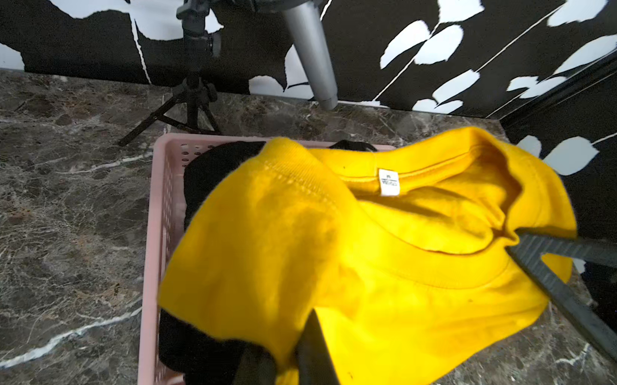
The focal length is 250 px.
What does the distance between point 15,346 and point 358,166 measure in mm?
345

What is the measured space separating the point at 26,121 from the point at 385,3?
49.1 cm

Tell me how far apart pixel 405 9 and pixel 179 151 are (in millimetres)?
366

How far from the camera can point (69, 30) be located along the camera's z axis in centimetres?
27.5

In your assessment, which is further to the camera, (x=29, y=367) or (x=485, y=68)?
(x=485, y=68)

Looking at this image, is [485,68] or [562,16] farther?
[485,68]

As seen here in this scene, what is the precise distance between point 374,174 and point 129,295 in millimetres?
288

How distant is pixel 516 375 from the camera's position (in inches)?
17.44

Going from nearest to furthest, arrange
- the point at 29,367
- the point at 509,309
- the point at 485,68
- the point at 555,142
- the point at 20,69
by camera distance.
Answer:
the point at 509,309
the point at 29,367
the point at 20,69
the point at 485,68
the point at 555,142

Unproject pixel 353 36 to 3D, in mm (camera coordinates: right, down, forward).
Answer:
(69, -229, 387)

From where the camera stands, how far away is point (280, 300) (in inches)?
3.38

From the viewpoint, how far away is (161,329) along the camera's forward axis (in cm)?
21.7

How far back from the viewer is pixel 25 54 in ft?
0.93

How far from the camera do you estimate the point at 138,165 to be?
0.32 meters

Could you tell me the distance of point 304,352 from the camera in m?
0.07

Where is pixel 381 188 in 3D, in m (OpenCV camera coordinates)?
(0.042, -0.003, 0.154)

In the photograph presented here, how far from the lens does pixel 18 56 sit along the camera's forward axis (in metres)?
0.28

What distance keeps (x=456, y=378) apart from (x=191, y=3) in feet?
1.78

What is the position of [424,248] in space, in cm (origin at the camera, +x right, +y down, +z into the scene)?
(6.5, 2.9, 15.1)

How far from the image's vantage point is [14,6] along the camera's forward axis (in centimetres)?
24.0

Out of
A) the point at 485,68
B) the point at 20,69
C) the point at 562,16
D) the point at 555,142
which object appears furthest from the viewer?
the point at 555,142

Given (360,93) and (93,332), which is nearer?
(93,332)

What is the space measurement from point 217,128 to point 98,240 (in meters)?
0.20
